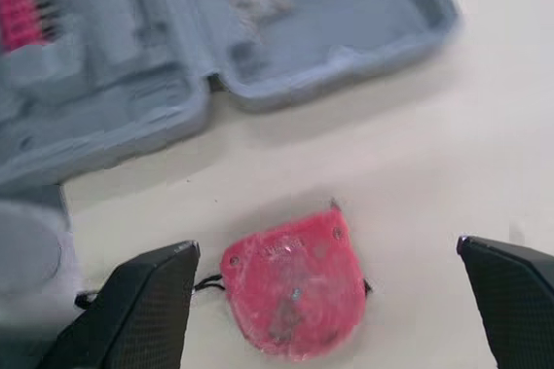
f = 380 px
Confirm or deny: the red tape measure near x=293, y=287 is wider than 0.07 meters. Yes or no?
no
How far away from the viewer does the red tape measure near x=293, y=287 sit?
0.155 meters
